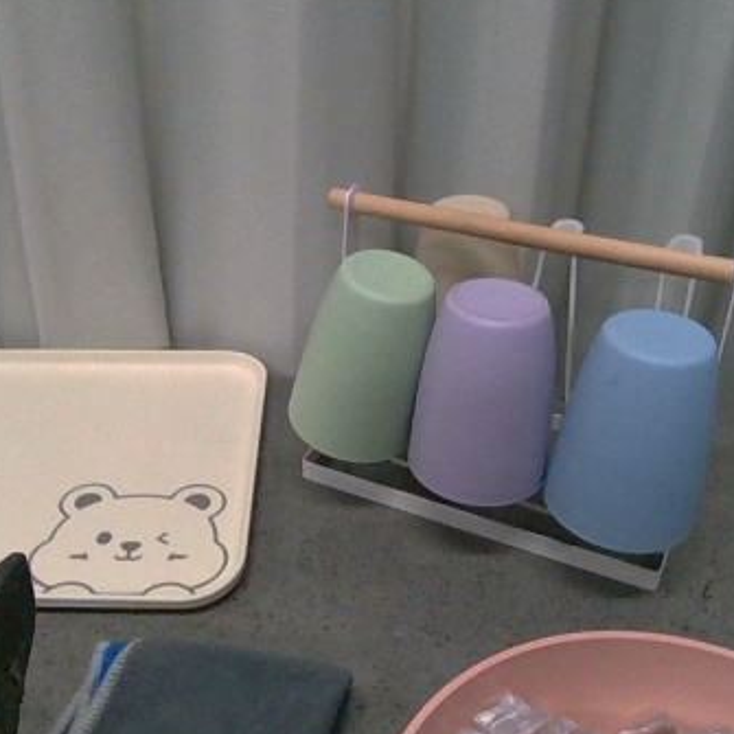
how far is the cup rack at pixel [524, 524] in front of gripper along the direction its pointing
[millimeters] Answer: 320
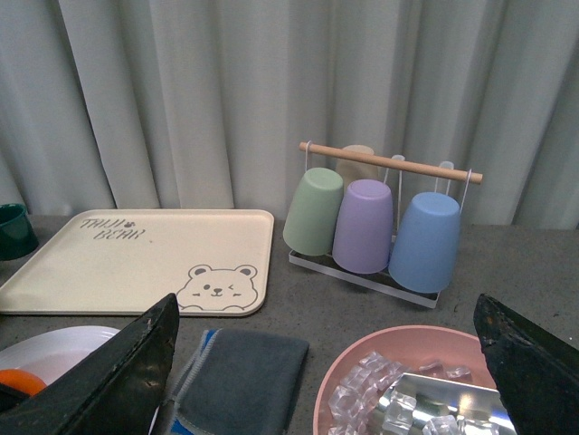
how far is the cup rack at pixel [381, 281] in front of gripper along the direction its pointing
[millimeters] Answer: 318
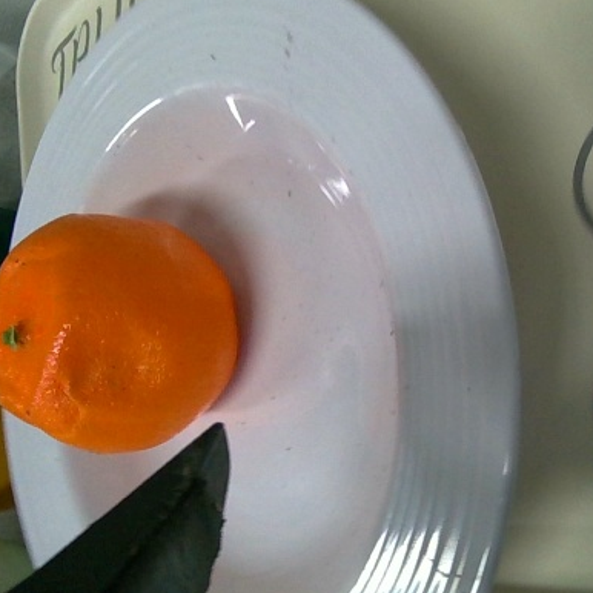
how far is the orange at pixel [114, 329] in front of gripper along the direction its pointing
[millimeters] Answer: 54
